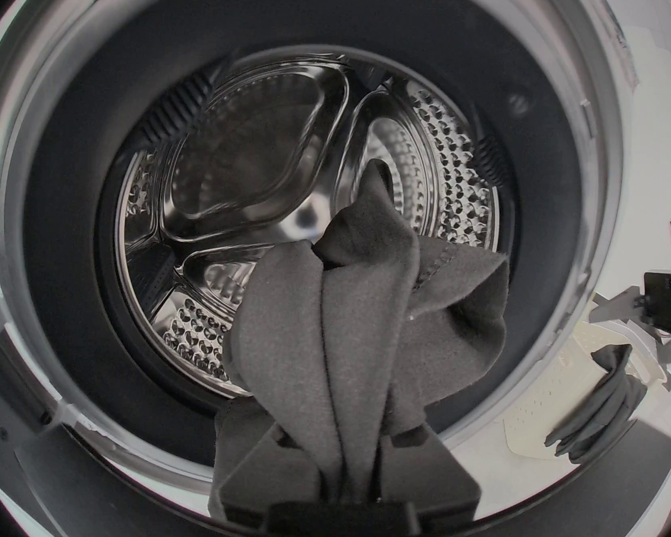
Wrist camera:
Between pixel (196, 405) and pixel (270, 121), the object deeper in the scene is pixel (270, 121).
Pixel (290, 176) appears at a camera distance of 0.291 metres.
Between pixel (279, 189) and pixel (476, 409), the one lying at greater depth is pixel (279, 189).
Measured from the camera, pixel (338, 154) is 0.292 metres away.
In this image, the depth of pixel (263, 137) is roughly 0.276 metres.
